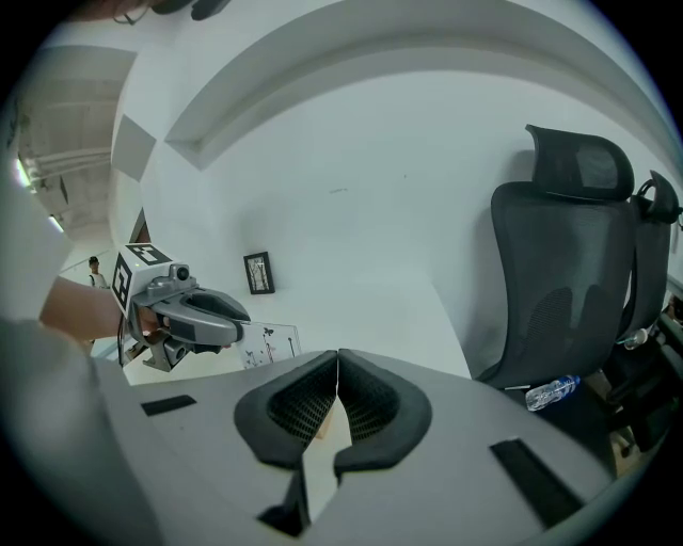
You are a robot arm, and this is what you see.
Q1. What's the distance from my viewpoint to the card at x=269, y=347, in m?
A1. 0.148 meters

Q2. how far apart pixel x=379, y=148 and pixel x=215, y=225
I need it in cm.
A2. 68.0 centimeters

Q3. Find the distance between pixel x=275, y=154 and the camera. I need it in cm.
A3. 40.2 centimeters

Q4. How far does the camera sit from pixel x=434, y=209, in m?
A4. 0.345 meters

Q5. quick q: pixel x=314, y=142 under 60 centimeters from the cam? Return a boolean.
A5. true

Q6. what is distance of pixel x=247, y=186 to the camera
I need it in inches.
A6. 18.4 inches

